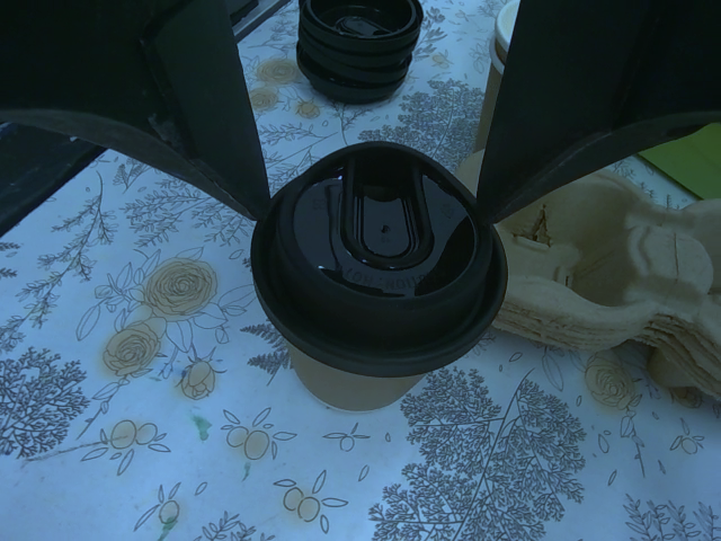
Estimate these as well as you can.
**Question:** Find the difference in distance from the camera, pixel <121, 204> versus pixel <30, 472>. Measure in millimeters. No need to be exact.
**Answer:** 87

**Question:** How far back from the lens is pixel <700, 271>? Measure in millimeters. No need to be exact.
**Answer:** 197

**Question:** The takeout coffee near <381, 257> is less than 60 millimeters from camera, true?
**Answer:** No

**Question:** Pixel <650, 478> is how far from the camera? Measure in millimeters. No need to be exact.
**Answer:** 206

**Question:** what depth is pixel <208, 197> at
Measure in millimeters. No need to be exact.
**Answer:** 285

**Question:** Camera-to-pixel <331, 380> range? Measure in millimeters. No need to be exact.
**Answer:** 197

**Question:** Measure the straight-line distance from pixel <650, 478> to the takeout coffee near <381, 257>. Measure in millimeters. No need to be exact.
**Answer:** 179

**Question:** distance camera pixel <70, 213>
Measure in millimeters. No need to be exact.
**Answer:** 270

